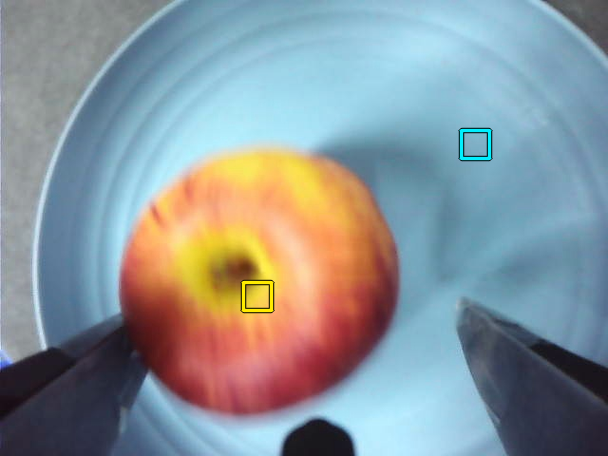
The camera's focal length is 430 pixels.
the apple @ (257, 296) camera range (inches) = 4
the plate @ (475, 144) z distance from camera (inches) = 6
